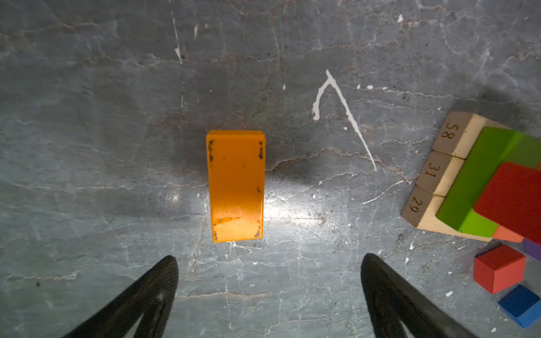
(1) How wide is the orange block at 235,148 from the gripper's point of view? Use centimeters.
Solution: 2.8 cm
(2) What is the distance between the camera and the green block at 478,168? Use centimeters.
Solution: 11.2 cm
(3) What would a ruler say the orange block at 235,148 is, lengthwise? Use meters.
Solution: 0.059 m
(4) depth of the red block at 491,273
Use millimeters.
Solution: 164 mm
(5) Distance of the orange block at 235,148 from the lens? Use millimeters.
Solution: 93 mm
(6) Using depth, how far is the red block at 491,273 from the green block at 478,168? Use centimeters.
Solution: 12.3 cm
